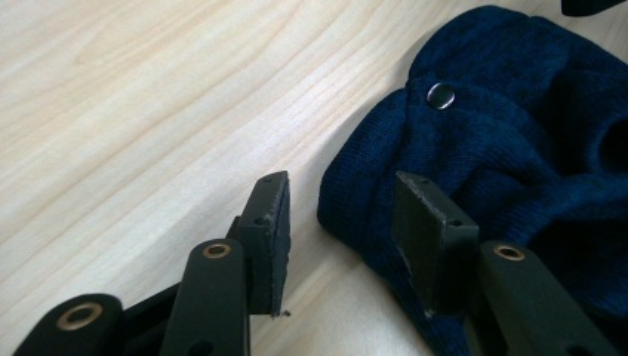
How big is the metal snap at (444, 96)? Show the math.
Actual size ≈ 1.2 cm
Opposite edges: (427, 96), (455, 96)
Apparent size = 455 - 427 = 28 px
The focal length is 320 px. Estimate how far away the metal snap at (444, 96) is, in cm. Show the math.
Depth = focal length * actual size / apparent size = 320 * 1.2 / 28 = 13.7 cm
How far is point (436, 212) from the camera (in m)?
0.075
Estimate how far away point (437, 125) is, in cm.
14.5
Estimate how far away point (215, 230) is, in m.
0.135
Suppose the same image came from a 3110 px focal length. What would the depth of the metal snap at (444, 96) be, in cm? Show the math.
Depth = focal length * actual size / apparent size = 3110 * 1.2 / 28 = 133.3 cm
